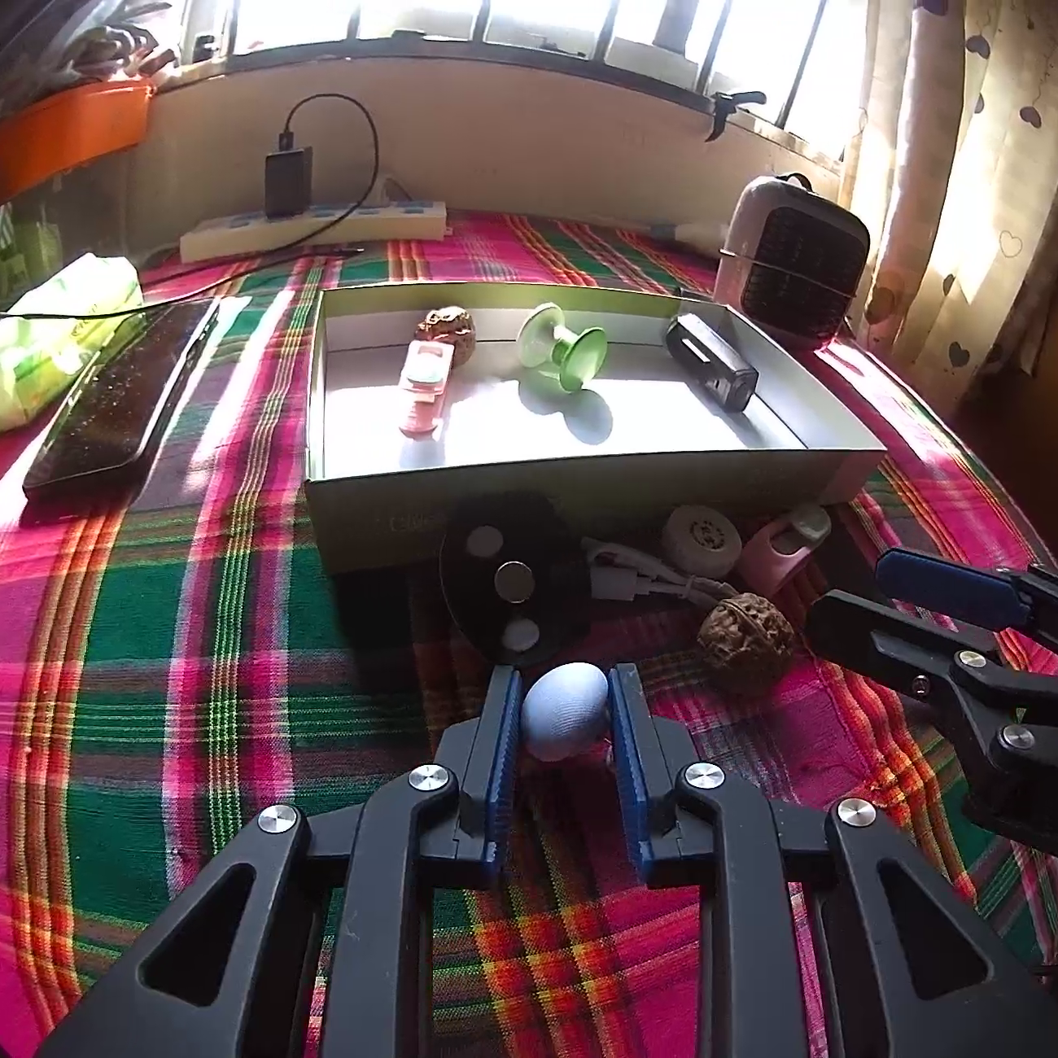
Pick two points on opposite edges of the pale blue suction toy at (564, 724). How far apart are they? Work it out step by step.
Physical size ≈ 2.2 cm
Opposite edges: (563, 665), (566, 758)
Size in pixels = sqrt((566 - 563)^2 + (758 - 665)^2) = 93 px
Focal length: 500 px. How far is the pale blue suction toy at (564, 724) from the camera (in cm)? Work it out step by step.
Depth = focal length * physical size / size in pixels = 500 * 2.2 / 93 = 11.8 cm
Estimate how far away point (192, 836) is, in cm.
8.4
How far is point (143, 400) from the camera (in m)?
0.16
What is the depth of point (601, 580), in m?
0.15
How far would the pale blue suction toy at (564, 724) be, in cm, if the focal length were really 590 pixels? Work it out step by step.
Depth = focal length * physical size / size in pixels = 590 * 2.2 / 93 = 14.0 cm
